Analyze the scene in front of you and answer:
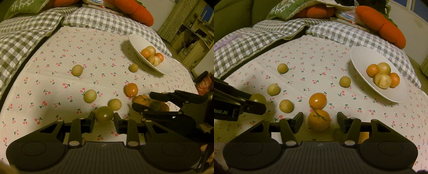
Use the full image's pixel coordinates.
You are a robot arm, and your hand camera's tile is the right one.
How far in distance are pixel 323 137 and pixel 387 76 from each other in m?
0.212

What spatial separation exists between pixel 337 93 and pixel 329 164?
19.4 centimetres

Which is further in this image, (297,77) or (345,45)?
(345,45)

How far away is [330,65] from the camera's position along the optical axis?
0.296 meters

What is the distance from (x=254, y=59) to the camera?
0.298m

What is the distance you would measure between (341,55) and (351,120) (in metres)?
0.300

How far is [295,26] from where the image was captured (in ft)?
1.306

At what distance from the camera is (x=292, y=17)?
1.590 feet

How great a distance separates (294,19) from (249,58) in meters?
0.326

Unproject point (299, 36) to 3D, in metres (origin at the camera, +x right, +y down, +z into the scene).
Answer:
(-0.104, -0.276, 0.443)

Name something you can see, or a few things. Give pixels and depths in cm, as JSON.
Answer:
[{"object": "stemmed orange", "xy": [319, 119], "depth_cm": 15.1}, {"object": "orange tomato", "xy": [317, 100], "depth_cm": 18.1}, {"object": "white plate", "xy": [362, 63], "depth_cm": 27.2}, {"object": "orange plush", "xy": [381, 24], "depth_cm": 34.0}]

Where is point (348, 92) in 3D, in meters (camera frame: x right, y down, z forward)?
(0.068, 0.003, 0.232)

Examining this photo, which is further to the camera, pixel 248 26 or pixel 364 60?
pixel 248 26

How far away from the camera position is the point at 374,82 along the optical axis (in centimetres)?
24.2

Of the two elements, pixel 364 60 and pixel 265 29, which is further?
pixel 265 29

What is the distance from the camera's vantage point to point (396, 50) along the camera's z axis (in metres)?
0.331

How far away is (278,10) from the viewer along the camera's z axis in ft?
1.385

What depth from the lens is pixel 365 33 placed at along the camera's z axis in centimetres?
40.4
